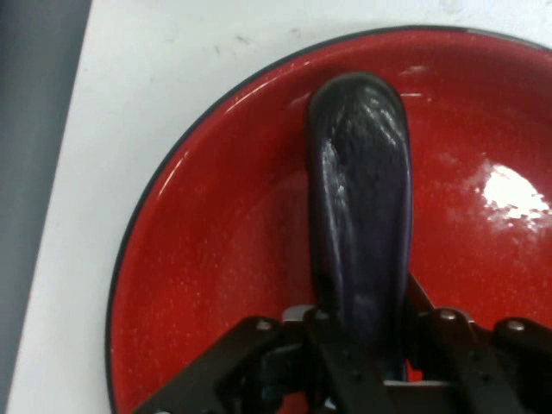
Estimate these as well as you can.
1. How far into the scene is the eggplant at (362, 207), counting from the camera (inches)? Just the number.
6.4
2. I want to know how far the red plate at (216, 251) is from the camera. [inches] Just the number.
9.0
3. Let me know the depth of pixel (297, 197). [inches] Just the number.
8.9
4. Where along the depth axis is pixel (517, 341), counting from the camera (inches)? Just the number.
5.3
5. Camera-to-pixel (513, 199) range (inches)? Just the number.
8.5
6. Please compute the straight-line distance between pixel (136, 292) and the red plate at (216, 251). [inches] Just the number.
1.5
